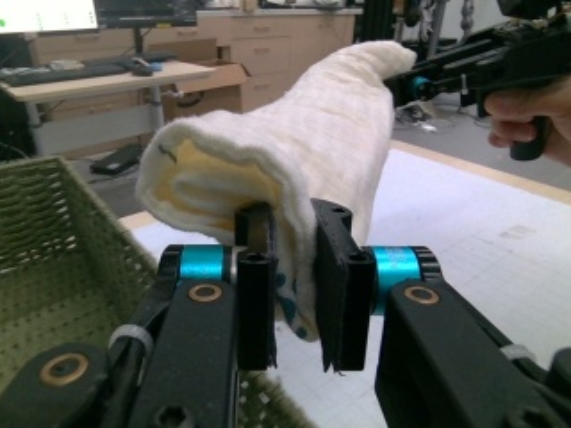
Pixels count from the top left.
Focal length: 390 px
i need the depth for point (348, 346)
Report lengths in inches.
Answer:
Looks like 3.3 inches.
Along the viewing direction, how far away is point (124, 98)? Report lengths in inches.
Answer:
Roughly 74.7 inches.
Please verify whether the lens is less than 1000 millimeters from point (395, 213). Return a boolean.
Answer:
true
